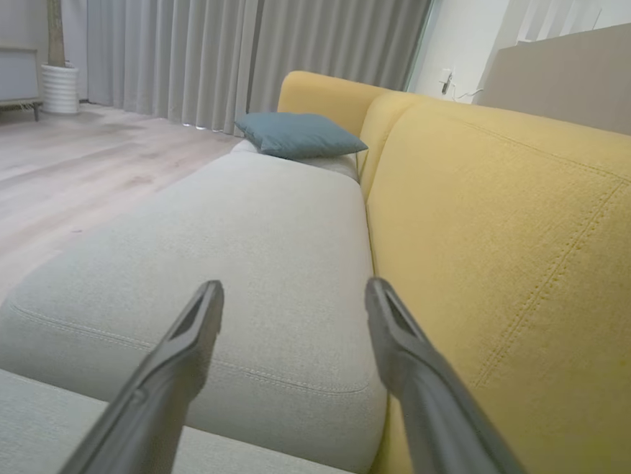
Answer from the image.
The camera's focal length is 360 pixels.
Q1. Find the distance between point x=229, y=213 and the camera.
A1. ~76.1 cm

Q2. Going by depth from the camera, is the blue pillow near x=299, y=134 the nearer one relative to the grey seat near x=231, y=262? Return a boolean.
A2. false

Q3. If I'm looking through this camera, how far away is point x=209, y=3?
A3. ~311.9 cm

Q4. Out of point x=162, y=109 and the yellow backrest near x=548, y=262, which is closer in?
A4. the yellow backrest near x=548, y=262

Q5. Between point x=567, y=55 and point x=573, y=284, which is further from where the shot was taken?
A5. point x=567, y=55

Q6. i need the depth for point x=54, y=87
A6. ~267.0 cm

